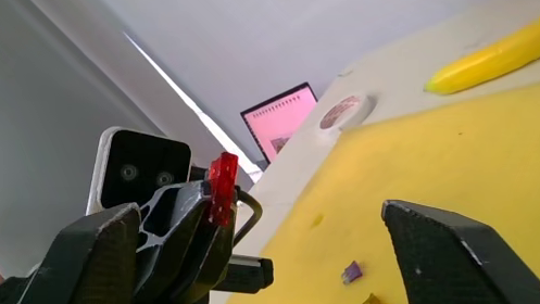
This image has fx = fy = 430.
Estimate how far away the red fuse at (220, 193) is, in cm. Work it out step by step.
Physical span ≈ 2.1 cm
Opposite edges: (218, 224), (224, 152)
Apparent span = √((224 − 218)² + (224 − 152)²) = 72 px
Distance from the camera = focal length × physical span ÷ apparent span = 430 × 2.1 ÷ 72 = 12.5 cm
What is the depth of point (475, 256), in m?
0.07
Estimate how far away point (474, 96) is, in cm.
48.5
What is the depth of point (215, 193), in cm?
12.5
